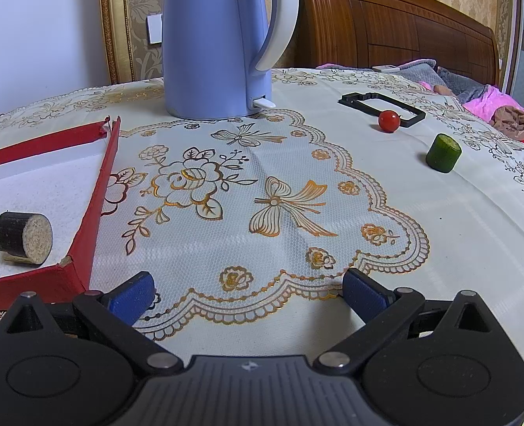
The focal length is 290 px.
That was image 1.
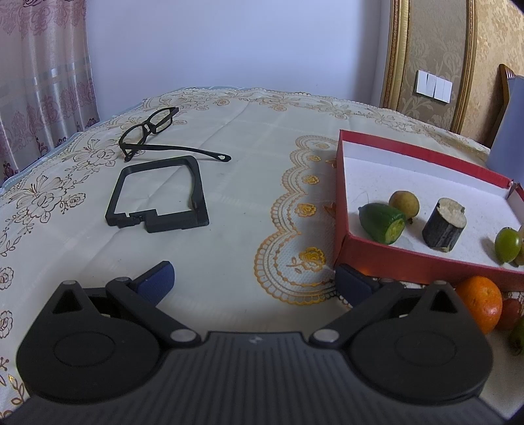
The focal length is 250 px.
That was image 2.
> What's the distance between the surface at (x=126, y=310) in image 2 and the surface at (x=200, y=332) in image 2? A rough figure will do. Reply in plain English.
Roughly 6 cm.
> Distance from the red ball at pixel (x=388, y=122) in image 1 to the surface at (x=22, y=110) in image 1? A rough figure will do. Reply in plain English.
My estimate is 69 cm.
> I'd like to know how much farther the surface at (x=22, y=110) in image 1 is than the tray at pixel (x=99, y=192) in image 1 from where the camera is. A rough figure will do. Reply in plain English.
By about 27 cm.
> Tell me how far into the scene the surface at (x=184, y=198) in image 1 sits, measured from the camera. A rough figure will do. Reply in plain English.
Depth: 21 cm.
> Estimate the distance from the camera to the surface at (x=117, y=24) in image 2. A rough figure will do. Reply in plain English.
The depth is 67 cm.
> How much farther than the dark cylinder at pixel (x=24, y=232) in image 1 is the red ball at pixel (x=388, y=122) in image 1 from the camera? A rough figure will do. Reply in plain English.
Around 18 cm deeper.
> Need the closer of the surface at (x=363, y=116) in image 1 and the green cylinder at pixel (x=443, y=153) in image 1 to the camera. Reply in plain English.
The green cylinder at pixel (x=443, y=153) in image 1, I think.
